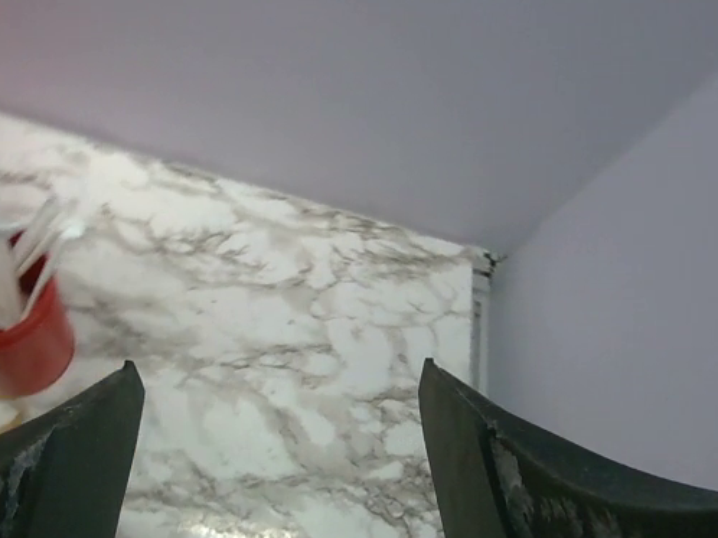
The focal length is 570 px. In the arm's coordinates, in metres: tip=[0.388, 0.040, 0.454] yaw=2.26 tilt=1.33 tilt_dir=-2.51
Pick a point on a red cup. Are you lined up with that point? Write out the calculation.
Red cup: at (15, 361)
Spot straight below the gripper: (188, 527)
Gap right in the image ≈ -0.158 m
Gap up in the image ≈ 0.120 m
Image right, in the arm's axes = (cos(yaw), sin(yaw)) = (cos(2.26), sin(2.26)) = (-0.636, 0.772)
Image up, in the arm's axes = (-sin(yaw), cos(yaw)) = (-0.772, -0.636)
Move = gap right × image right + gap up × image up = -0.158 × (-0.636, 0.772) + 0.120 × (-0.772, -0.636) = (0.008, -0.198) m
Goal = tip + move = (0.388, 0.040) + (0.008, -0.198) = (0.396, -0.158) m
Length of the move = √(0.008² + (-0.198)²) = 0.198 m
Lined up (within 0.02 m)? 0.198 ≥ 0.02, so no
